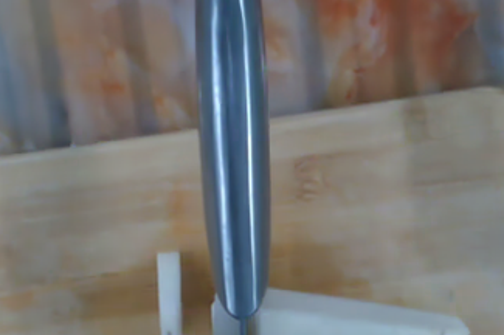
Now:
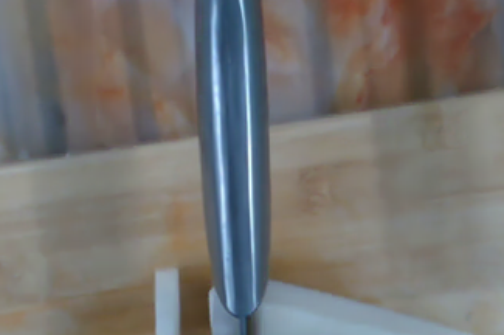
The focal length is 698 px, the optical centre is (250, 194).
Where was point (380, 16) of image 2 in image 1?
[369, 18]
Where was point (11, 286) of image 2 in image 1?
[19, 270]
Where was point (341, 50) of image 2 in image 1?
[333, 47]
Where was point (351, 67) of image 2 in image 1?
[341, 63]
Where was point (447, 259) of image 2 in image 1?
[431, 244]
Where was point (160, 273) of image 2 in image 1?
[162, 257]
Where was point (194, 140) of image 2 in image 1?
[194, 133]
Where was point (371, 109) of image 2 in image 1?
[360, 104]
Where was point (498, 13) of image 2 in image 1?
[480, 13]
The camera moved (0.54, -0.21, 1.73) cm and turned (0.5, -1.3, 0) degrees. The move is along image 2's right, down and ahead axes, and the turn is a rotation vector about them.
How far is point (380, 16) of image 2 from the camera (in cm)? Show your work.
In image 1: (369, 18)
Lens distortion: small
Corrected for the turn = (369, 18) rotated by (-0.5, 1.3, 0) degrees = (385, 24)
Shift in y = 24 - 16 = 8 px, too small to triangulate
Depth by eye ~ 30.1 cm
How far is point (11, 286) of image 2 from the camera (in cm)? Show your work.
In image 1: (19, 270)
Lens distortion: small
Corrected for the turn = (19, 270) rotated by (-0.5, 1.3, 0) degrees = (36, 276)
Shift in x = 36 - 11 = 25 px
Pixels from centre = 36 - 250 = -214 px
Depth = (focal length * move right - pixels from centre * move ahead) / shift = (698 * 0.54 - (-214) * 1.73) / 25 = (376.92 - (-370.22)) / 25 = 747.14 / 25 = 29.9 cm
